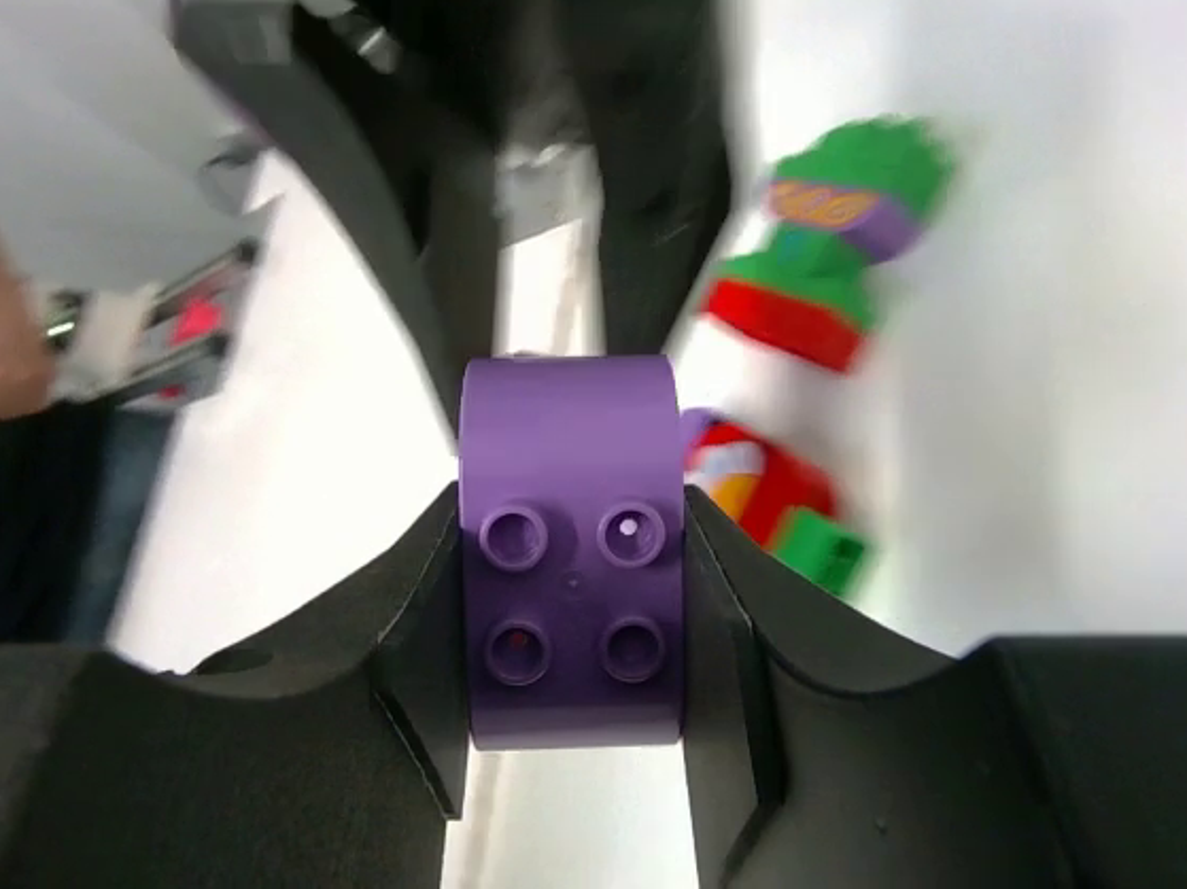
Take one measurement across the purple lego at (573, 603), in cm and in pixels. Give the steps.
Real span ≈ 5.8 cm
Edge pixels: (569, 358), (576, 746)
Span in pixels = √((576 − 569)² + (746 − 358)²) = 388 px
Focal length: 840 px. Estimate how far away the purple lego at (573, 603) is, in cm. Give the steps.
Distance = focal length × real span ÷ span in pixels = 840 × 5.8 ÷ 388 = 12.6 cm
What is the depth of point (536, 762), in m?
0.387
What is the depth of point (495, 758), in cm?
40.6
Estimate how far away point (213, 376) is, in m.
0.878
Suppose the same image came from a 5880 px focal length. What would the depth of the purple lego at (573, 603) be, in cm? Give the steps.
Distance = focal length × real span ÷ span in pixels = 5880 × 5.8 ÷ 388 = 87.9 cm
